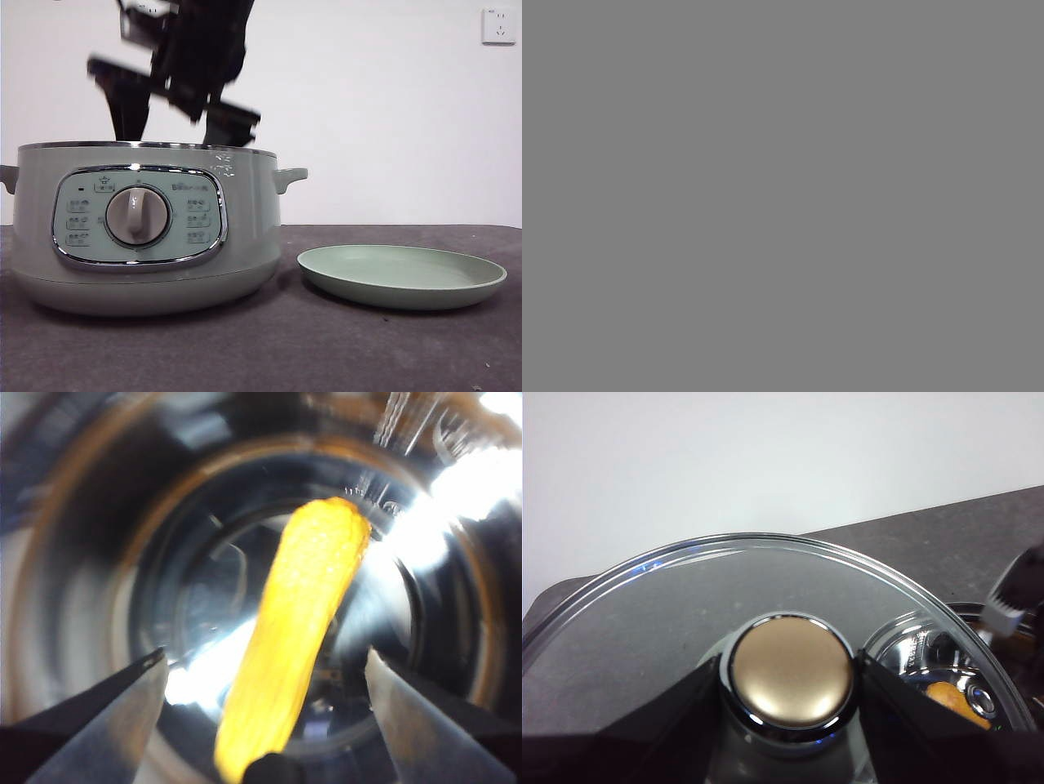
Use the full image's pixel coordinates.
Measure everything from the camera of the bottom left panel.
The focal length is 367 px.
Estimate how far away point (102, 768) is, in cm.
8.9
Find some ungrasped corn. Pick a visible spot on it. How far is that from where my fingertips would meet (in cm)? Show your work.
Where the fingertips would meet: pixel (267, 658), depth ≈ 13.4 cm
Ungrasped corn: pixel (297, 629), depth ≈ 15.1 cm
Ahead = object depth - fingertip depth = 15.1 - 13.4 = 1.7 cm
Right of the fingertips ≈ 1.2 cm
Down from the fingertips ≈ -0.8 cm
Total distance = √(ahead² + right² + down²) = √(1.7² + 1.2² + (-0.8)²) = 2.2 cm
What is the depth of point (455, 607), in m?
0.199
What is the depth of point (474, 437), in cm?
15.6
